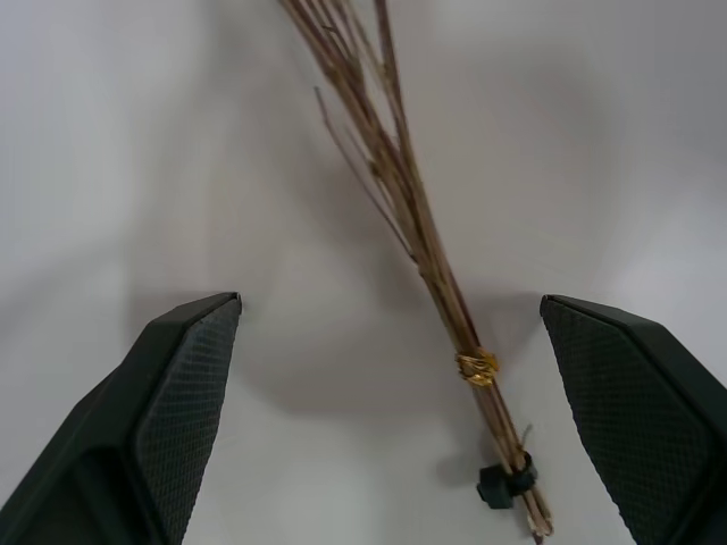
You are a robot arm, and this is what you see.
From the camera's viewpoint, the farther of point column 161, row 211 and point column 601, row 354 is point column 161, row 211.
From the camera's viewpoint, the farther of point column 173, row 502 and point column 189, row 249 is point column 189, row 249.
From where the picture was taken, the thin brown stems at pixel column 422, row 233 is about 9.7 cm away.
Along the camera's viewing axis, point column 260, row 257 is 10.9 cm out.
The 3D distance between the thin brown stems at pixel column 422, row 233 and point column 173, row 502 comes to 6.7 cm.
Going straight from point column 385, row 252 to point column 260, row 257 covers 3.0 cm.
From the viewpoint of this photo, point column 436, row 225 is 10.7 cm away.
